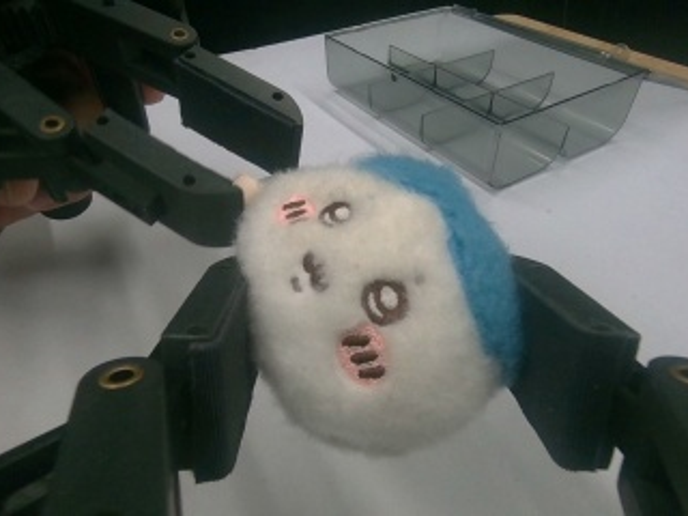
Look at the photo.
Input: does the plush at 375,312 exceed 0.13 meters in distance from the camera
Output: No.
Input: Out of the spot at pixel 388,297 and the spot at pixel 403,149, which one is the farther away?
Output: The spot at pixel 403,149.
Input: Tell me the distance between the camera and the spot at pixel 484,295.
Output: Approx. 0.075 meters.
Input: Pick the nearer of the spot at pixel 295,67 and the spot at pixel 22,321.
Output: The spot at pixel 22,321.
Input: Camera-to-spot at pixel 160,119 range?
Output: Approx. 0.351 meters.
Input: Tell me the distance between the camera and the spot at pixel 317,121.
Output: Approx. 0.347 meters.
Input: Give an estimate of the distance between the spot at pixel 317,121 and the plush at 375,312.
Output: Approx. 0.296 meters.
